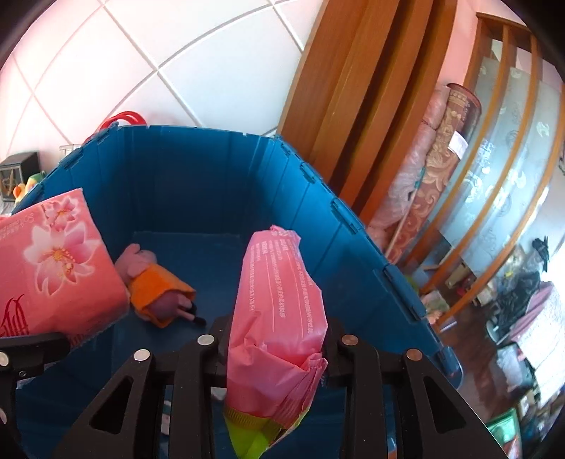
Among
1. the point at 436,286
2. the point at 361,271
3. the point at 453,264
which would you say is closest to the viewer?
the point at 361,271

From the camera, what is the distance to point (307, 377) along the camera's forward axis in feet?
0.193

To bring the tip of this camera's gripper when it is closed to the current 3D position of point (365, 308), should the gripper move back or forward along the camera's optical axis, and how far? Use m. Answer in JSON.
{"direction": "forward", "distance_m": 0.076}

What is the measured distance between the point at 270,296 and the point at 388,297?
151 millimetres

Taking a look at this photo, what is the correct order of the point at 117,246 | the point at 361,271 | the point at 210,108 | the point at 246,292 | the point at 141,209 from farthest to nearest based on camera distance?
the point at 210,108 → the point at 141,209 → the point at 117,246 → the point at 361,271 → the point at 246,292

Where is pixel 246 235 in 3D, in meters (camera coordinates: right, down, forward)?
(-0.086, -0.015, 0.576)

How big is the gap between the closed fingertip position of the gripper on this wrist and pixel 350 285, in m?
0.128

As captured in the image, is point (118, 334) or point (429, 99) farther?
point (429, 99)

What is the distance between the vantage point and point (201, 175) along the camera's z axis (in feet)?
1.598

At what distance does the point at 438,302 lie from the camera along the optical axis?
94.5 cm

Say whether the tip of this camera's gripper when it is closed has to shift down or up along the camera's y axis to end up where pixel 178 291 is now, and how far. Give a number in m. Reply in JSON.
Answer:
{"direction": "down", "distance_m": 0.054}

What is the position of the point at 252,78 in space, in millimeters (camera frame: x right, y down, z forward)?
(-83, -514, 549)

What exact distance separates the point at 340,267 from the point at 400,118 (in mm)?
685

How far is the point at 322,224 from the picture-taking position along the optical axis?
0.946 ft

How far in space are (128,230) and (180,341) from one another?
0.320 meters

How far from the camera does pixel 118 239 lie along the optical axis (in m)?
0.395

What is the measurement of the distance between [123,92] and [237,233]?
624mm

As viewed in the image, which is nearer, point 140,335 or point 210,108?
point 140,335

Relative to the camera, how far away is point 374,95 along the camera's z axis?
53.7 cm

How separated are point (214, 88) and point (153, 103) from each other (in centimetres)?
20.7

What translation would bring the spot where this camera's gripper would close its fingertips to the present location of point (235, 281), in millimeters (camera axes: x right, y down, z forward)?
(-104, 60, 371)

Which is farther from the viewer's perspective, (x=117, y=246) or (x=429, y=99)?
(x=429, y=99)

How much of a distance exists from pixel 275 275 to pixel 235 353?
0.121 ft

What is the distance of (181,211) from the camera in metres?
0.526

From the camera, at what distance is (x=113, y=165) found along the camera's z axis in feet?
1.106

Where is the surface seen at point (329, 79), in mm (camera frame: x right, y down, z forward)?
(151, -479, 503)

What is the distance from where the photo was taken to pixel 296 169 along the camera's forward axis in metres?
0.366
